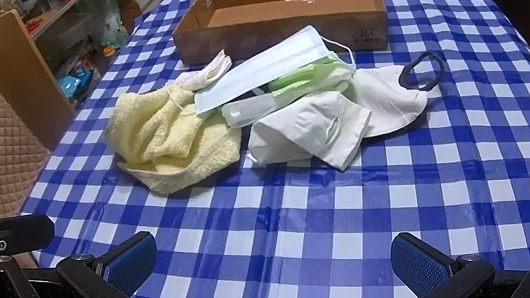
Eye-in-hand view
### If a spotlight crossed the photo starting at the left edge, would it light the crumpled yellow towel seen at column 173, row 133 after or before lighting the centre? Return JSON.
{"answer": "before"}

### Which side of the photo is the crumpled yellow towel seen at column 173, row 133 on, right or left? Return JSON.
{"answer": "left"}

